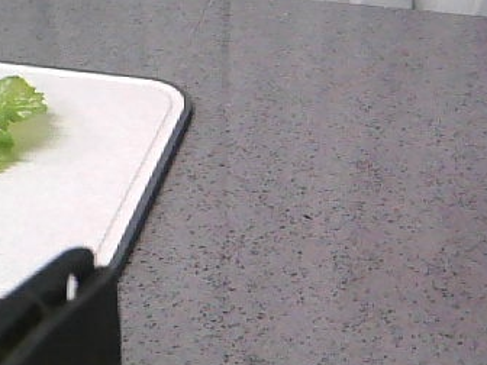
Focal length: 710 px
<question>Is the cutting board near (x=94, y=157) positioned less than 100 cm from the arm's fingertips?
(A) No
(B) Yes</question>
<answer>(B) Yes</answer>
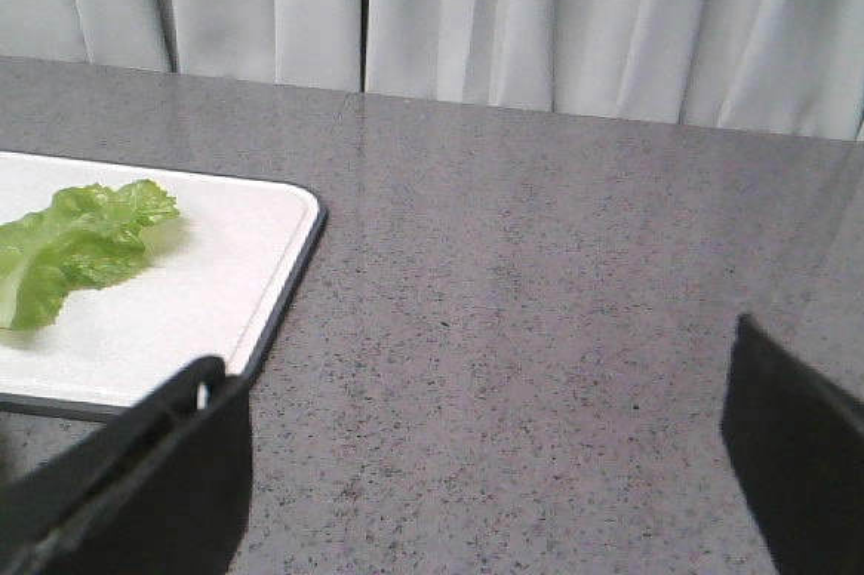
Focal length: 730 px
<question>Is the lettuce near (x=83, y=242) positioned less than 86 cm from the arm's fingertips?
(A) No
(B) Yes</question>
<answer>(B) Yes</answer>
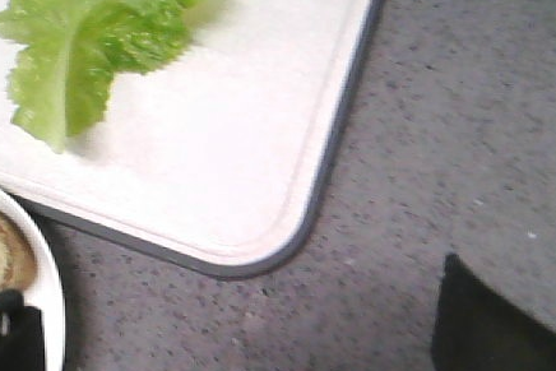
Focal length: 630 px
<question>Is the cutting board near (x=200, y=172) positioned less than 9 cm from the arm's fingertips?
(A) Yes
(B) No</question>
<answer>(B) No</answer>
